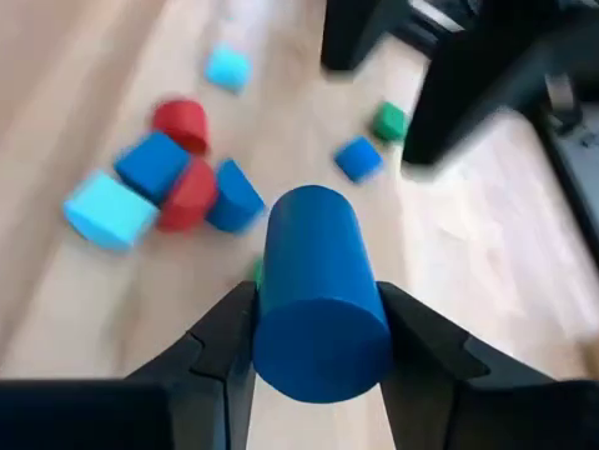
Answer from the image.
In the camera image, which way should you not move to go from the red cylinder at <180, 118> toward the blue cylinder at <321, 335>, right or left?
left

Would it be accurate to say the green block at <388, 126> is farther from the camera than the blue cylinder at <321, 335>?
yes

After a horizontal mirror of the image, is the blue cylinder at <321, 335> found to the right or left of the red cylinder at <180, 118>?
left

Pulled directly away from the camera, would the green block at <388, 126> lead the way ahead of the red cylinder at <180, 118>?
yes

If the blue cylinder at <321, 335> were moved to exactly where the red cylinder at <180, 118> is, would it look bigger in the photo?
no

